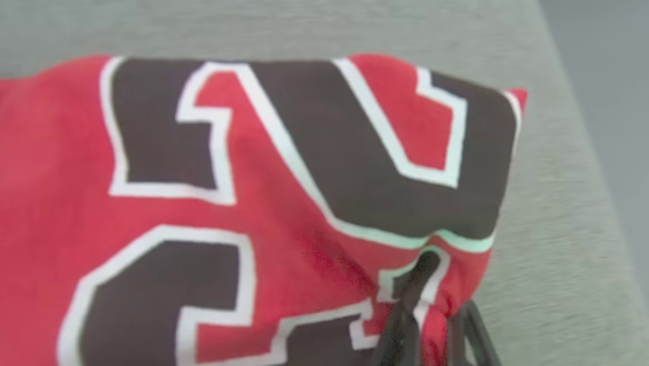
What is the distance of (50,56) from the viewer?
0.200 metres

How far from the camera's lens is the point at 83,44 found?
202mm

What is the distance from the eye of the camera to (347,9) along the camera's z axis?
0.698 ft

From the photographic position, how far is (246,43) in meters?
0.201

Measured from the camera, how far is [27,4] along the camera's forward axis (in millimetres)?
216

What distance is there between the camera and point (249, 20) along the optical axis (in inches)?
8.15
